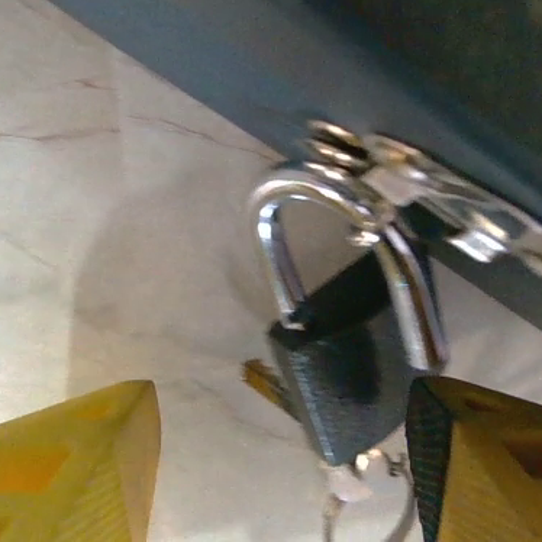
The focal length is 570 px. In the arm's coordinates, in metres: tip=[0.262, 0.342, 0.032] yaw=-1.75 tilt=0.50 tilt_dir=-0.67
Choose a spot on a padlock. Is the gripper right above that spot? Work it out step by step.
Padlock: pixel (349, 390)
Where the gripper would land: (264, 378)
Error right in the picture ~ 0.011 m
Error up in the picture ~ 0.003 m
Picture right, in the arm's axes = (cos(yaw), sin(yaw)) = (cos(-1.75), sin(-1.75)) = (-0.178, -0.984)
Picture up, in the arm's axes = (-sin(yaw), cos(yaw)) = (0.984, -0.178)
Move = error right * picture right + error up * picture up = 0.011 * (-0.178, -0.984) + 0.003 * (0.984, -0.178) = (0.001, -0.011) m
Target = tip + move = (0.262, 0.342) + (0.001, -0.011) = (0.263, 0.331) m
Length of the move = sqrt(0.001**2 + (-0.011)**2) = 0.011 m
Lined up (within 0.02 m)? 0.011 < 0.02, so yes
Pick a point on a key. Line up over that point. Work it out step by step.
Key: pixel (349, 481)
Where the gripper would land: (264, 378)
Error right in the picture ~ 0.017 m
Error up in the picture ~ -0.023 m
Picture right, in the arm's axes = (cos(yaw), sin(yaw)) = (cos(-1.75), sin(-1.75)) = (-0.178, -0.984)
Picture up, in the arm's axes = (-sin(yaw), cos(yaw)) = (0.984, -0.178)
Move = error right * picture right + error up * picture up = 0.017 * (-0.178, -0.984) + (-0.023) * (0.984, -0.178) = (-0.026, -0.013) m
Target = tip + move = (0.262, 0.342) + (-0.026, -0.013) = (0.236, 0.329) m
Length of the move = sqrt((-0.026)**2 + (-0.013)**2) = 0.029 m
Already lined up (within 0.02 m)? 0.029 >= 0.02, so no
